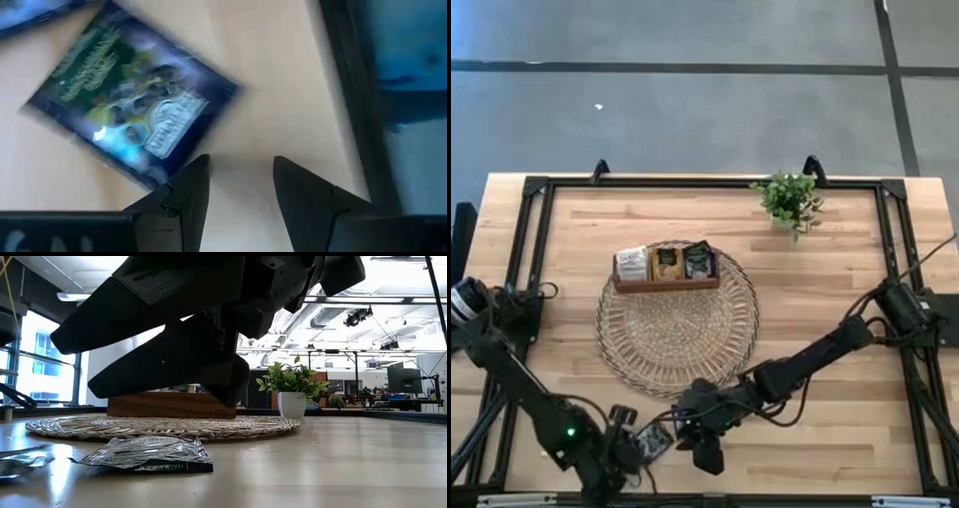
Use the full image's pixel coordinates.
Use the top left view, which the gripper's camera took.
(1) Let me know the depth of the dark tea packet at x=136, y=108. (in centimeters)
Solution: 9.9 centimeters
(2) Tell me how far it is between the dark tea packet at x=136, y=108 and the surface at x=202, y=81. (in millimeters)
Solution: 31 millimeters
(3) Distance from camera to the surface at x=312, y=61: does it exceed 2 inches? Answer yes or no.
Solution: yes
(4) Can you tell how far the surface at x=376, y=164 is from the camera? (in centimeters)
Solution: 10.2 centimeters
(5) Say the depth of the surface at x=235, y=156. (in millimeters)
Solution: 105 millimeters
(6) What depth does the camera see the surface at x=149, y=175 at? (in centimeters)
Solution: 9.9 centimeters
